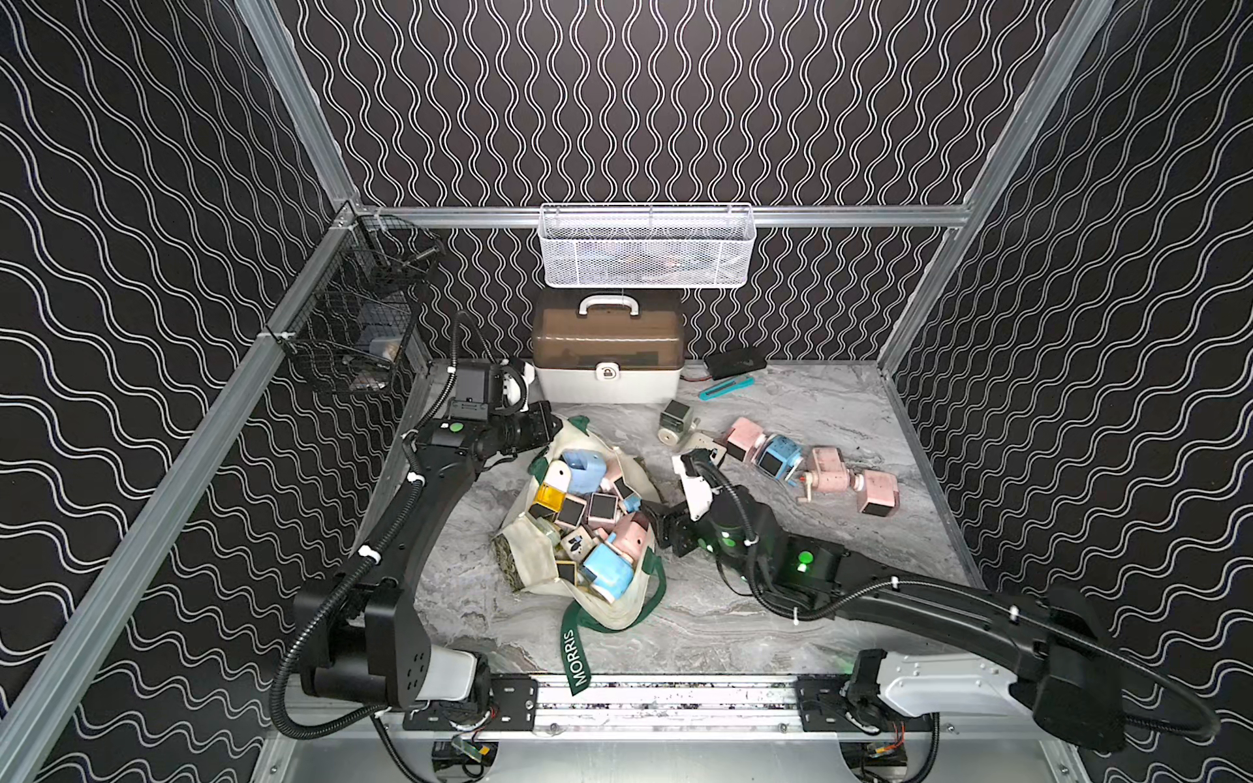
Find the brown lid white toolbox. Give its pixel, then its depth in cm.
(588, 347), 109.4 cm
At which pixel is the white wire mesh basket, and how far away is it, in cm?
(667, 243), 61.2 cm
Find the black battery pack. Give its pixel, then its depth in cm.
(728, 364), 120.1 cm
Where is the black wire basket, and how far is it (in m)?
(348, 327), 0.953 m
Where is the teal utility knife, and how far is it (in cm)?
(720, 388), 116.1 cm
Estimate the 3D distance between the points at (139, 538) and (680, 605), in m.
0.73
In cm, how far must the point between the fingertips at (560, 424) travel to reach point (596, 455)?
11.0
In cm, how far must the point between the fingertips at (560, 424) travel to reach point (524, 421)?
11.7
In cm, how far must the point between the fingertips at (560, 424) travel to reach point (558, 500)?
12.9
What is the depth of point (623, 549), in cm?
84.1
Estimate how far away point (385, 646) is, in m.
0.41
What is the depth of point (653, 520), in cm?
66.6
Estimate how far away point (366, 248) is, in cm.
95.6
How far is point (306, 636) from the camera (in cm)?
38.7
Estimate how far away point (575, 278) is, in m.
0.92
